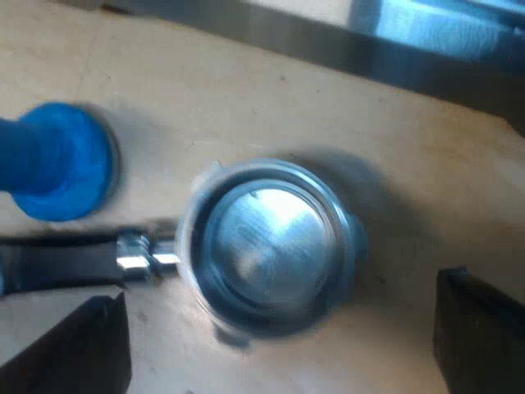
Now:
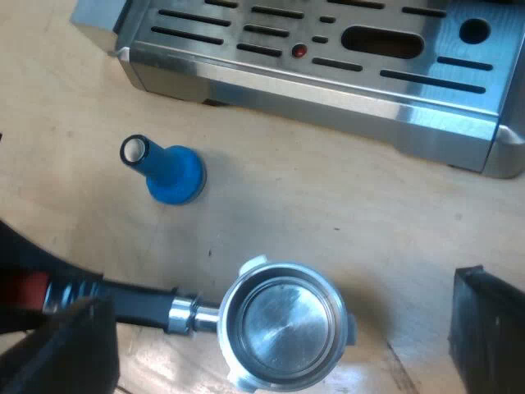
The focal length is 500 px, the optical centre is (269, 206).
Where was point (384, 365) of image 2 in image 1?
out of view
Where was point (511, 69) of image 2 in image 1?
out of view
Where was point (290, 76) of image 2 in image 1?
out of view
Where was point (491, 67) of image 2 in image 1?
out of view
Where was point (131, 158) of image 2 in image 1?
out of view
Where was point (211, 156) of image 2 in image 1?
[125, 121]
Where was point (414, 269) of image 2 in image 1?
out of view
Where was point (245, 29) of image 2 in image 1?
out of view
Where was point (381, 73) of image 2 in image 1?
out of view
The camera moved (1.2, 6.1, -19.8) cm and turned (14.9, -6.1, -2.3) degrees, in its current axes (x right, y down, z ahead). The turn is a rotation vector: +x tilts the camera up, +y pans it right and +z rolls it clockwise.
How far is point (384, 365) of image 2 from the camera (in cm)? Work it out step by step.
In image 1: out of view, so can't triangulate
Depth: about 34.1 cm
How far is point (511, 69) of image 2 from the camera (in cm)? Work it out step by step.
In image 1: out of view, so can't triangulate
Depth: about 30.9 cm
